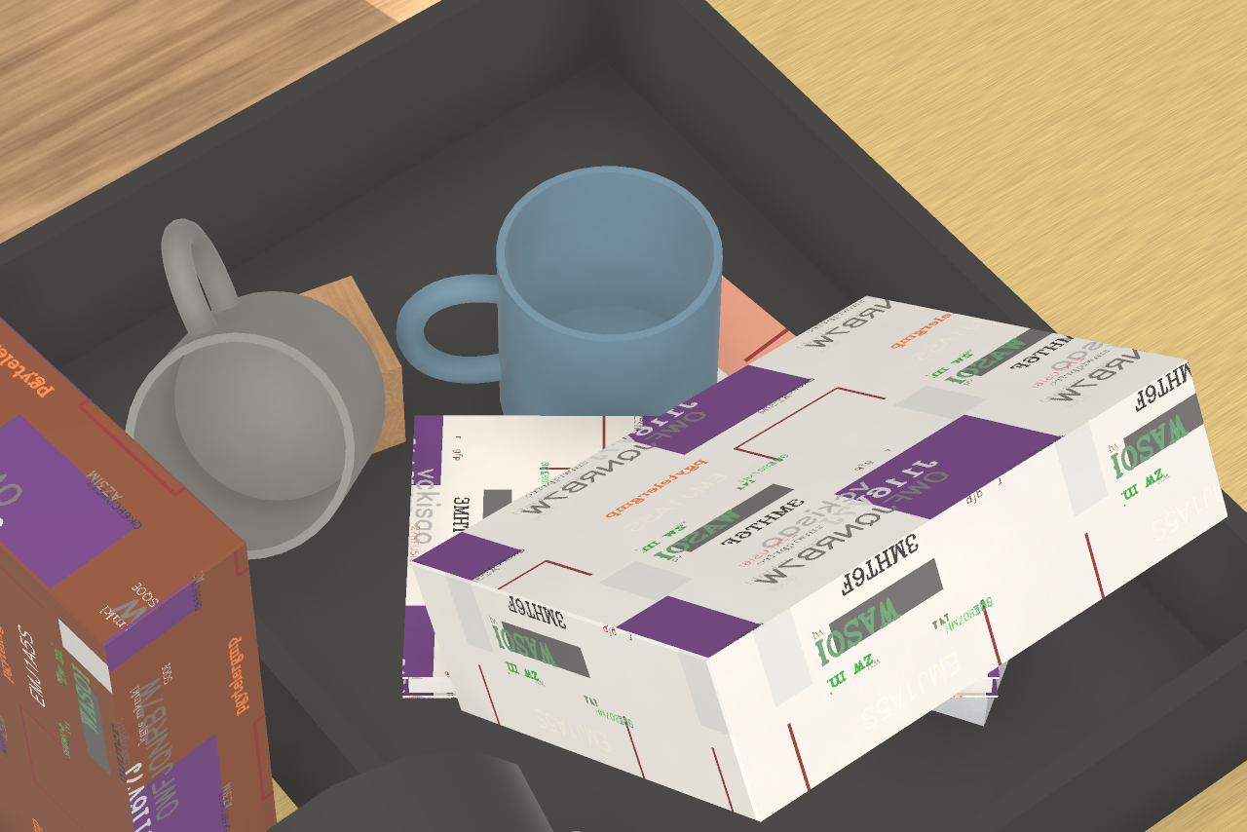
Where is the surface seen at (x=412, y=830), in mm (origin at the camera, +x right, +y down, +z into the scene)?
(-46, 90, 905)

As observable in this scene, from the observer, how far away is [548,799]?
1424mm

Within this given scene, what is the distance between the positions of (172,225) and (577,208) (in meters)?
0.167

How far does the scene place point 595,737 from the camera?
51.05 inches

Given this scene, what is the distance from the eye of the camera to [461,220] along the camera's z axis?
157.9 centimetres

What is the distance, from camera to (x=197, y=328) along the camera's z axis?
1.389 metres

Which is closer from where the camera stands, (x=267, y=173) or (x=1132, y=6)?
(x=267, y=173)

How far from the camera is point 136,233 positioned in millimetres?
1509

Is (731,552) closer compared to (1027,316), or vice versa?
(731,552)

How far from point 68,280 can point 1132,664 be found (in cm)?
40.6

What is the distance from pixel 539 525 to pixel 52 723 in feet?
0.557

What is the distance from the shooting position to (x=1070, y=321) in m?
1.556

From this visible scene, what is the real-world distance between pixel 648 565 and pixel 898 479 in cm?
8.2

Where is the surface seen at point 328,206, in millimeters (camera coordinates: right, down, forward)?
(-112, -80, 1576)

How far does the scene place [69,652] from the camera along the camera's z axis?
4.053 ft

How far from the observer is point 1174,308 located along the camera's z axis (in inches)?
61.42

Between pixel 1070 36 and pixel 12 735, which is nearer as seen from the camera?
pixel 12 735

